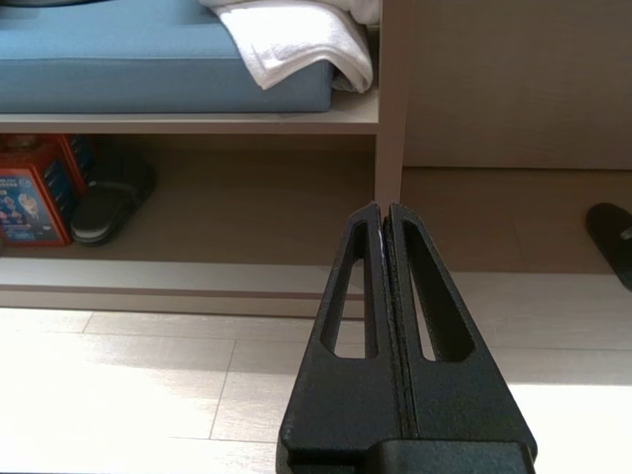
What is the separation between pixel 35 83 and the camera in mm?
691

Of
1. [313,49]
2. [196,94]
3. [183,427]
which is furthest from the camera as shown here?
[183,427]

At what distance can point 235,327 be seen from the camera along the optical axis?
3.101 feet

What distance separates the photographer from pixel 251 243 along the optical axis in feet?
3.309

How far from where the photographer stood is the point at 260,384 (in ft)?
2.784

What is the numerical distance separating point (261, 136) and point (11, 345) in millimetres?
726

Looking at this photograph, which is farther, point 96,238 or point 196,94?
point 96,238

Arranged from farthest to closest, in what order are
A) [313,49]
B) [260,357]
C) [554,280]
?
[554,280], [260,357], [313,49]

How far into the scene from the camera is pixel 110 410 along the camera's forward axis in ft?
2.732

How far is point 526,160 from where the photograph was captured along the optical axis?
1.240 m

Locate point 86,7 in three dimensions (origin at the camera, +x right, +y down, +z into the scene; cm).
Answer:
(-36.2, -36.3, 76.5)

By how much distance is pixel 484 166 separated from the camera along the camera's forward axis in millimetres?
1267

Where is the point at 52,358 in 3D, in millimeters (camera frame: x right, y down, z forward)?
(-498, 231, 920)

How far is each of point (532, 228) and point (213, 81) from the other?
0.805 metres

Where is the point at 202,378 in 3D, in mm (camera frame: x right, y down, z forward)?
(-203, 255, 865)

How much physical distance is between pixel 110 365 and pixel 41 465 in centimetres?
19.6

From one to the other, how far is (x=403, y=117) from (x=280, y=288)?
1.376ft

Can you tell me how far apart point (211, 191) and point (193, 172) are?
10.1 centimetres

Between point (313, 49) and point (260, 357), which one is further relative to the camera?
point (260, 357)

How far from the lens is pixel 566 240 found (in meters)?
1.058

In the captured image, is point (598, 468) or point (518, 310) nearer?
point (598, 468)

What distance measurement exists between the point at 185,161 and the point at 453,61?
71.7cm

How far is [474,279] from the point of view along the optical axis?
989mm
